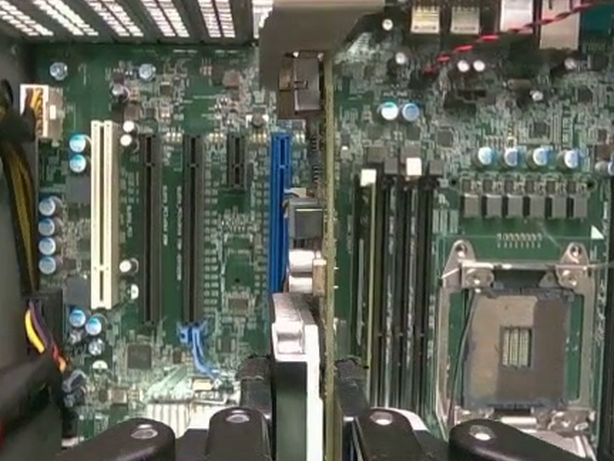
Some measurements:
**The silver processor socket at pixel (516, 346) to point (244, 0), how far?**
205 millimetres

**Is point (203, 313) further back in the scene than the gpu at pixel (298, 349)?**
yes

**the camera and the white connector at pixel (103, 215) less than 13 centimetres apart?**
no

